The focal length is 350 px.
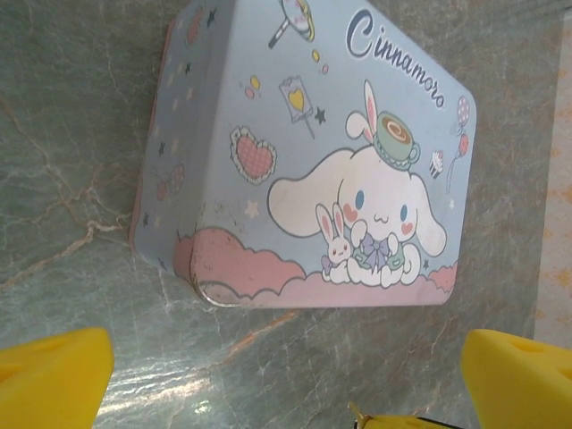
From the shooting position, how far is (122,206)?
0.16 metres

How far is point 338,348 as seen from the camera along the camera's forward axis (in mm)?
262

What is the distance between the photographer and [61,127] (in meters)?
0.14

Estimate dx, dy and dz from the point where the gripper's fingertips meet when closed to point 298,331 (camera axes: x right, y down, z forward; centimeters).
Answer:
(1.0, 4.3, 14.1)

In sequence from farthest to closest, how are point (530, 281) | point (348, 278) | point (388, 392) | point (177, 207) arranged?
point (530, 281) > point (388, 392) > point (348, 278) > point (177, 207)

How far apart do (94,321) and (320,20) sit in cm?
15.7

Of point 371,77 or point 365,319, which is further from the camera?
point 365,319

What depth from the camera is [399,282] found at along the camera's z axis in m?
0.17

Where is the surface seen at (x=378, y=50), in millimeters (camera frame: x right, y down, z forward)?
(42, -72, 152)

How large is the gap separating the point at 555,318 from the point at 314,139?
648mm

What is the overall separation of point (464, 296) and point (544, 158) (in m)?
0.32

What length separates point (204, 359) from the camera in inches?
7.55

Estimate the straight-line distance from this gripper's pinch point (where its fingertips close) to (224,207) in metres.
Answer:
0.04

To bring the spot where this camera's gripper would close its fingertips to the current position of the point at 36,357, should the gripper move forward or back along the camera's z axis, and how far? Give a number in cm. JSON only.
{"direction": "back", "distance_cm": 2.0}

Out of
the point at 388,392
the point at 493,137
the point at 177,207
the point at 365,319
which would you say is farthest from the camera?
the point at 493,137

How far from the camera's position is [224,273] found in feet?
0.36

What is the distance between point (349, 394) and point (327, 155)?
0.22m

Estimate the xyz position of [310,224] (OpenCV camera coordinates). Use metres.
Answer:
(0.011, 0.004, 0.133)

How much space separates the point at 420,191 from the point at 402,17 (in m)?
0.19

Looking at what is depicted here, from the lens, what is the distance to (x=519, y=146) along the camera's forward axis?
0.48 metres

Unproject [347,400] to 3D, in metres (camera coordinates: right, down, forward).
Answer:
(0.051, 0.145, 0.273)

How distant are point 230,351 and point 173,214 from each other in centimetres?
11.3

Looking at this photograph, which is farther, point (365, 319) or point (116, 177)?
point (365, 319)

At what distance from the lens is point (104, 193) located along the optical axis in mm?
156

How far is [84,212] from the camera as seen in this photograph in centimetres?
15.1

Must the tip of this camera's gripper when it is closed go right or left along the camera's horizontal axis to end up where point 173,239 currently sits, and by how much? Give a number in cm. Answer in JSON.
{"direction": "left", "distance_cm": 3.7}

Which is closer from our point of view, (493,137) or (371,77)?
(371,77)
